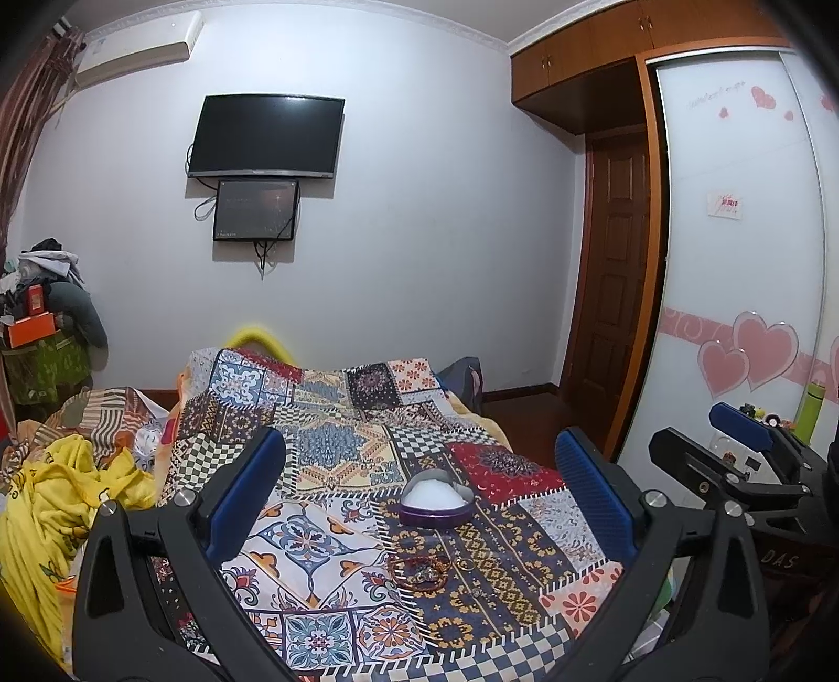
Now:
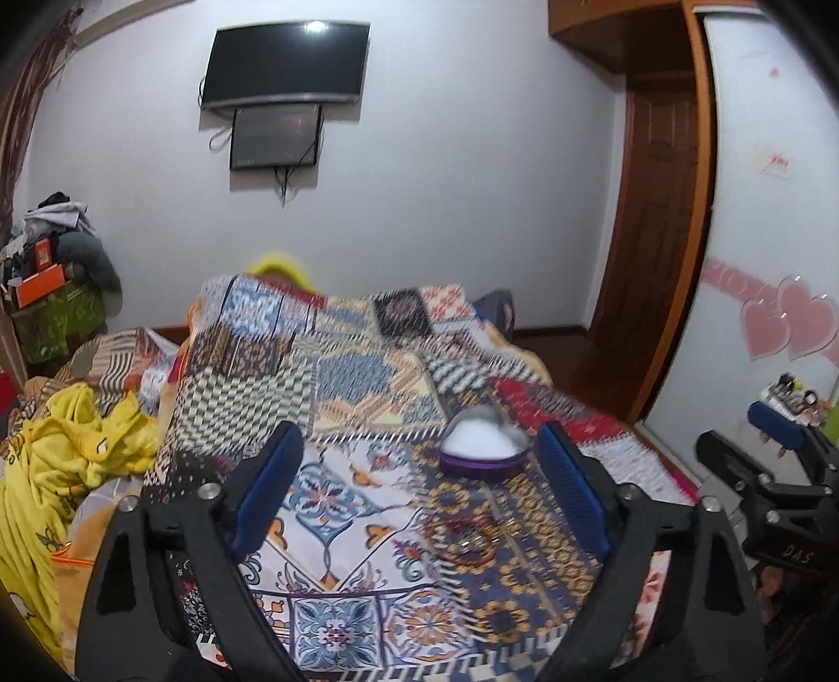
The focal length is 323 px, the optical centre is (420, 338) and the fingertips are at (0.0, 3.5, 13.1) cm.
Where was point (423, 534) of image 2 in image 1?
[387, 569]
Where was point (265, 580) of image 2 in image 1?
[262, 601]
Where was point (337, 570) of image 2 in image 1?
[318, 593]
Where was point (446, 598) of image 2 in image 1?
[404, 613]
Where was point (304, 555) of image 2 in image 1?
[293, 581]
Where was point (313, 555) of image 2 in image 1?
[300, 581]
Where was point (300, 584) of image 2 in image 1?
[290, 604]
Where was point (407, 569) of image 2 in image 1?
[373, 592]
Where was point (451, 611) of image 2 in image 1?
[408, 623]
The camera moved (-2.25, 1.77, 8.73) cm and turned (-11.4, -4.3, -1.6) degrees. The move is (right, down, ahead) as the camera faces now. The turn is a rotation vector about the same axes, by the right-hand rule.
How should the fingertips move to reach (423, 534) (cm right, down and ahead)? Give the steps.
Same point in image 1: (387, 569)
Lens distortion: too large to triangulate
Depth ≈ 25.4 cm
Right of the camera ≈ 0.3 cm
Down from the camera ≈ 17.7 cm
From the fingertips = (right, down, depth) - fingertips = (0.3, 17.7, 25.4) - (0.0, 3.5, 13.1) = (0.3, 14.2, 12.3) cm
If I closed now, would that point be between the fingertips? no
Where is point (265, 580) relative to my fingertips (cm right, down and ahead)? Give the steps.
Same point in image 1: (262, 601)
Lens distortion: too large to triangulate
Depth ≈ 17.4 cm
Right of the camera ≈ -12.0 cm
Down from the camera ≈ 18.6 cm
From the fingertips = (right, down, depth) - fingertips = (-12.0, 18.6, 17.4) - (0.0, 3.5, 13.1) = (-12.0, 15.1, 4.3) cm
If I closed now, would that point be between the fingertips? no
